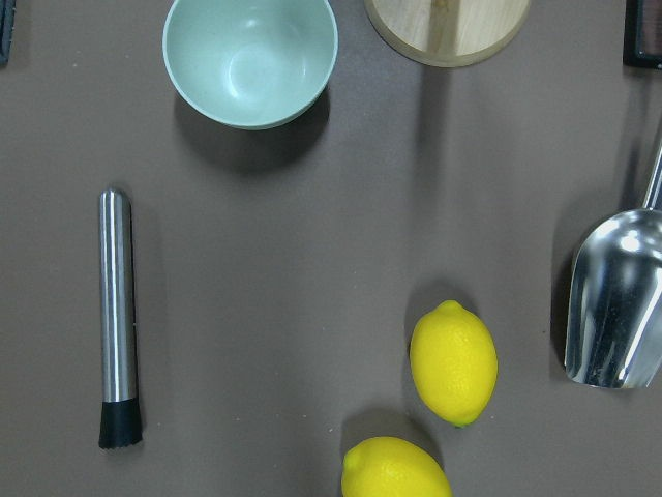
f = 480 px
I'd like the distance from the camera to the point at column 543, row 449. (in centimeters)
39.4 centimeters
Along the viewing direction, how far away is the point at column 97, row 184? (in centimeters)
41.4 centimeters
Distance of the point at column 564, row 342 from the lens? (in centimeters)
40.1 centimeters
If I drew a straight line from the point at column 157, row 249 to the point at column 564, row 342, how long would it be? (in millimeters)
353 millimeters
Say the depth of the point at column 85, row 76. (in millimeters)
422 millimeters
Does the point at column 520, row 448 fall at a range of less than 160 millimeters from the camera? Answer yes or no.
no
